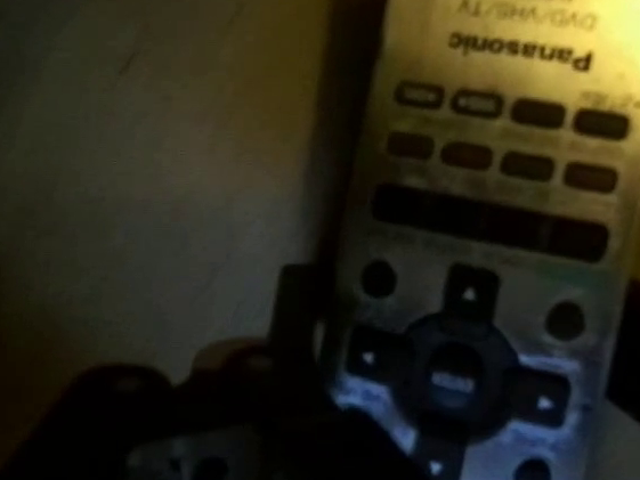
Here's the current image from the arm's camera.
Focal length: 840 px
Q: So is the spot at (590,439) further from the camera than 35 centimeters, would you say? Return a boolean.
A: false
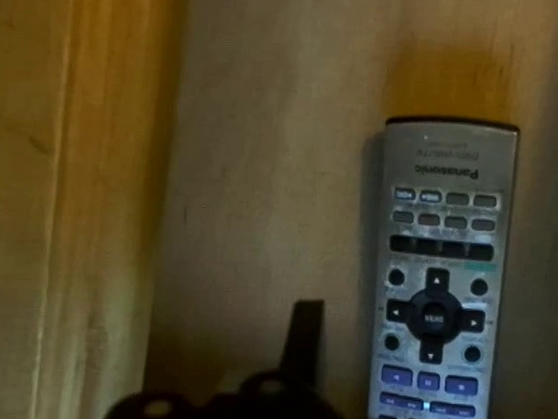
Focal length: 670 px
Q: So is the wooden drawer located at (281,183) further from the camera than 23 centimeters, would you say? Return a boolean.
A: true
